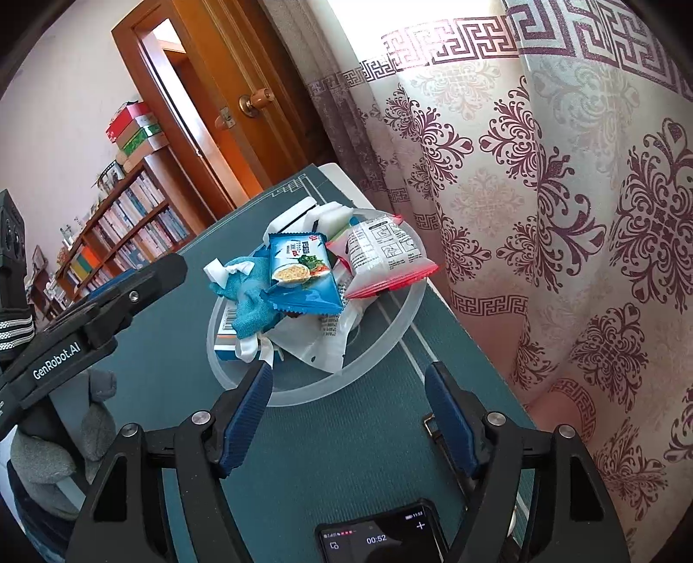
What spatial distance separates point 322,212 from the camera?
24.6cm

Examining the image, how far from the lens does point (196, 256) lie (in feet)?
1.598

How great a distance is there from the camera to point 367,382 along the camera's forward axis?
18.9cm

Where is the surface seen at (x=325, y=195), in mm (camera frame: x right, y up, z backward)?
(-36, 163, -423)

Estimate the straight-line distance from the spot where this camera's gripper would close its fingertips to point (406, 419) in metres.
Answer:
0.068

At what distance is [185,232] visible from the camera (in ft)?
4.117

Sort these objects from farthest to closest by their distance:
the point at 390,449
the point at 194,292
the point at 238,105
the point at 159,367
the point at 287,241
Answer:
the point at 238,105 → the point at 194,292 → the point at 159,367 → the point at 287,241 → the point at 390,449

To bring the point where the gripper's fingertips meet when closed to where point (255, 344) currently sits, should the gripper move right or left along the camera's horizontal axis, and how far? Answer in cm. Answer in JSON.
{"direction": "left", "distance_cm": 6.8}

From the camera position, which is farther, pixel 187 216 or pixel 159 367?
pixel 187 216

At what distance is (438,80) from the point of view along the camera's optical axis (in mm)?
189

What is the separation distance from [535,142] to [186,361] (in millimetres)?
394

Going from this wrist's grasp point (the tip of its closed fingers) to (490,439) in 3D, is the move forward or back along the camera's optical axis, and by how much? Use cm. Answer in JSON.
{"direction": "back", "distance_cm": 6.4}

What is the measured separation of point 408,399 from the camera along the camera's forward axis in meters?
0.169

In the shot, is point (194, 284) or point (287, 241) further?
point (194, 284)

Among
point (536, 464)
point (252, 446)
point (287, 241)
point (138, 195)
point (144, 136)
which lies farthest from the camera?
point (138, 195)

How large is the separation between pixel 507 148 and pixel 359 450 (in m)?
0.316

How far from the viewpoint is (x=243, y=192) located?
1.524m

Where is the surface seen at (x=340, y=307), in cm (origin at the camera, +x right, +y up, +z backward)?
(-0.4, -0.9, -17.1)

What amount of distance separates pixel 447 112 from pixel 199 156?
1396 millimetres

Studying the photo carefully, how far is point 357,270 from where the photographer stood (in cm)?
17.5

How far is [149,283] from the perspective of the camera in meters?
0.103

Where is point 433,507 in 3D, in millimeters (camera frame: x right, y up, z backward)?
(49, -121, -108)

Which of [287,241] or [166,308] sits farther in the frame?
[166,308]

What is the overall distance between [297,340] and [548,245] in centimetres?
19.4

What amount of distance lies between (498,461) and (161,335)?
45.3cm

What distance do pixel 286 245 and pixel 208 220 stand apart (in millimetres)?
1378

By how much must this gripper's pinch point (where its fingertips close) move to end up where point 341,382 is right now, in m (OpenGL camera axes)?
(-0.005, -0.018, -0.029)
